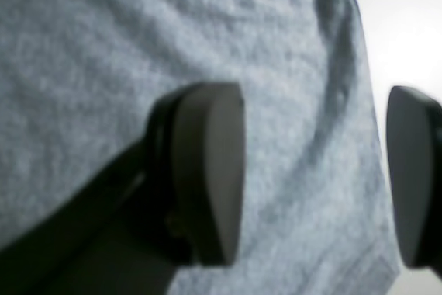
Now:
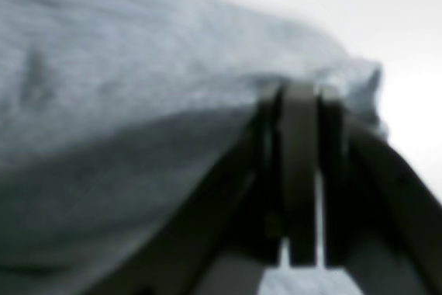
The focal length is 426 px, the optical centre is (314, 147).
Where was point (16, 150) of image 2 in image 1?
out of view
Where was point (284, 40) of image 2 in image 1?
out of view
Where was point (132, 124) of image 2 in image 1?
out of view
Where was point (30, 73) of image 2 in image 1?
out of view
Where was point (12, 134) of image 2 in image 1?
out of view
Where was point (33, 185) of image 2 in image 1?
out of view
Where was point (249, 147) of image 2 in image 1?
on the gripper
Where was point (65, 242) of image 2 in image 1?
out of view
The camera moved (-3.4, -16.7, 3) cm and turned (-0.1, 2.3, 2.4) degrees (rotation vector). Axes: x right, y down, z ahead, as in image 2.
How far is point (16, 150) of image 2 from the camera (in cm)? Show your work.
Same point in image 1: out of view, so can't triangulate
Depth ≈ 13.1 cm
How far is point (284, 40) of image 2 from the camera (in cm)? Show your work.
Same point in image 1: out of view, so can't triangulate
Depth ≈ 18.8 cm
